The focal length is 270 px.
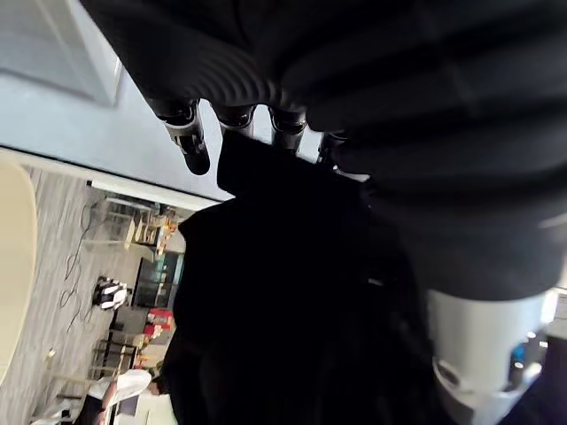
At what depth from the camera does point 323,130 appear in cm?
7.4

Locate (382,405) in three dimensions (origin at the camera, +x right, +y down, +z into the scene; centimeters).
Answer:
(3.9, 7.8, 11.3)

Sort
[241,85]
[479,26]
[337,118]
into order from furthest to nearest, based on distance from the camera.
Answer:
[241,85] > [337,118] > [479,26]

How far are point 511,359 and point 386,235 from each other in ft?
0.193

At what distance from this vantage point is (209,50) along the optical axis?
0.077 m

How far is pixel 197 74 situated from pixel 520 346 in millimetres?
121

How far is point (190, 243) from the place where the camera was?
0.530 ft

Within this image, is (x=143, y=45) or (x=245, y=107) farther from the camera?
(x=245, y=107)

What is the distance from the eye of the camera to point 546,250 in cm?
5.9

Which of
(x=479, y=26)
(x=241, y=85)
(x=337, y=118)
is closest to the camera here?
(x=479, y=26)

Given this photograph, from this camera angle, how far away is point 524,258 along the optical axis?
0.061m

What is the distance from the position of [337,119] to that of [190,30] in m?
0.046

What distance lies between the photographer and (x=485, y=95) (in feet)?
0.162

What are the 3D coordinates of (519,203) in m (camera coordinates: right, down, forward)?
(0.048, -0.004, 0.056)

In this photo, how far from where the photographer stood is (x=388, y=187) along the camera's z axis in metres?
0.071

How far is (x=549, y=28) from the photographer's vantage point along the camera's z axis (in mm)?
38

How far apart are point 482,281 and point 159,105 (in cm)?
12.5

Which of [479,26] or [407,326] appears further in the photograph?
[407,326]

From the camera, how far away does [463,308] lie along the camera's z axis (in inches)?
2.65

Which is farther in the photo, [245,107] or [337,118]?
[245,107]

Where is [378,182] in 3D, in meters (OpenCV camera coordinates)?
(0.024, -0.010, 0.072)

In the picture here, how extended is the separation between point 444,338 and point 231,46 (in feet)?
0.329

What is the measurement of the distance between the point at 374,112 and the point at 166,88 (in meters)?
0.073
